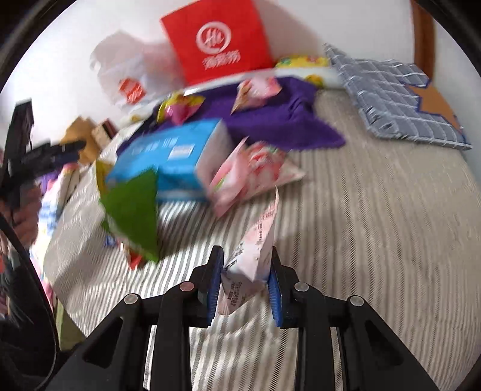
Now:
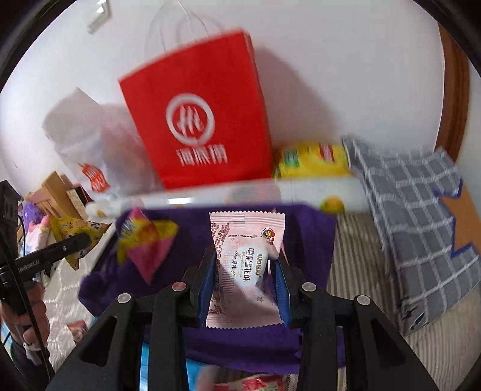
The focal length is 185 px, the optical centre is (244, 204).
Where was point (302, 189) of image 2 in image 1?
[292, 71]
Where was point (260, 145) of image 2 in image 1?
[262, 48]
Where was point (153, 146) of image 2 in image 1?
[185, 58]
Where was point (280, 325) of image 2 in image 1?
[279, 122]
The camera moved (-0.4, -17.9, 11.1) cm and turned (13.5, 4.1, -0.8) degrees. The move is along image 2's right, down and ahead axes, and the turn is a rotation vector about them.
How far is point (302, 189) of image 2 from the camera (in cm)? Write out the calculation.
In image 1: (292, 71)
Lens distortion: too large to triangulate
Depth ≈ 26.1 cm
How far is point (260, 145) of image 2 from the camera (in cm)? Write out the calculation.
In image 1: (262, 48)
Lens distortion: too large to triangulate
Depth ≈ 26.8 cm
